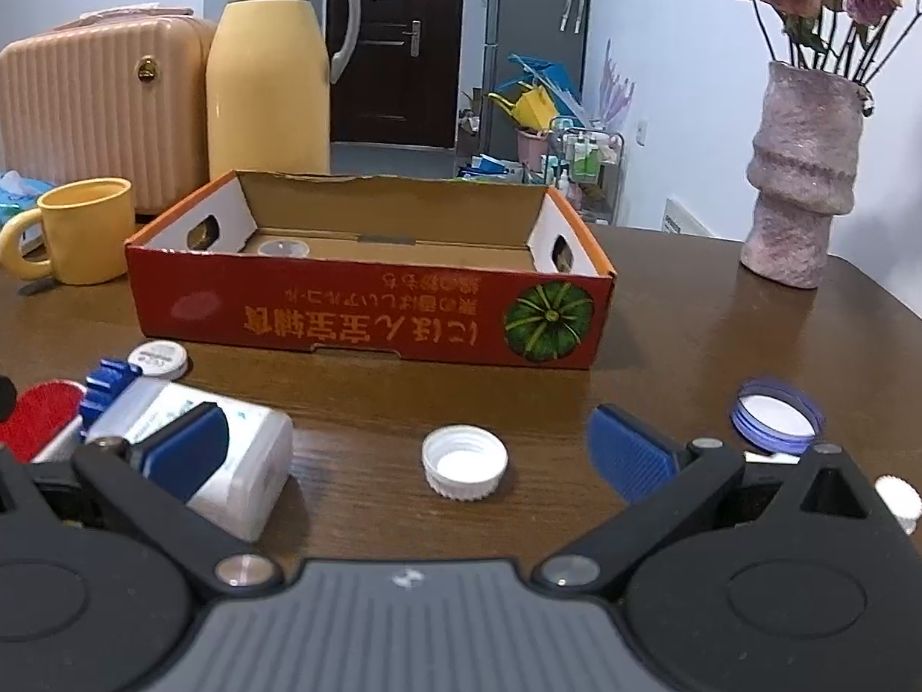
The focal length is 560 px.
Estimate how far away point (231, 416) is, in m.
0.240
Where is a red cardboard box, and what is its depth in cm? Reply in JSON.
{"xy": [379, 321], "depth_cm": 35.5}
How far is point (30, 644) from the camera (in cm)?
3.6
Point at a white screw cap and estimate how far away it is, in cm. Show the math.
Pixel: (464, 461)
Endpoints: (422, 463), (508, 463)
Span in pixels = 508 - 422 = 86 px
True span ≈ 4.2 cm
Distance = focal length × true span / span in pixels = 560 × 4.2 / 86 = 27.3 cm
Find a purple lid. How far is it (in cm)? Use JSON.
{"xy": [777, 417], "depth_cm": 29.9}
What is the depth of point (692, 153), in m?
1.347
